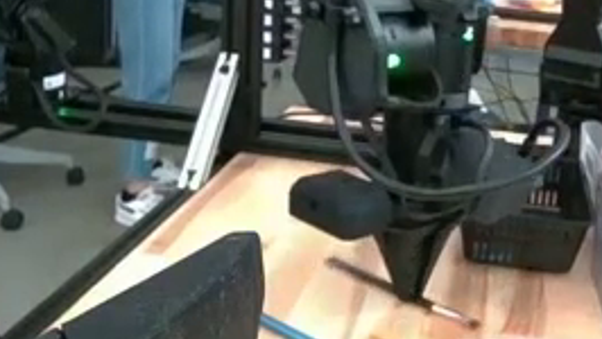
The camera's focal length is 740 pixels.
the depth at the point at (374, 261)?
59.0 cm.
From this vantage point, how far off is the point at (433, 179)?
47.5 cm.
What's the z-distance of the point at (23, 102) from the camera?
88.5 cm.
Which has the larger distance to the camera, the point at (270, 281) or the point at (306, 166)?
The point at (306, 166).
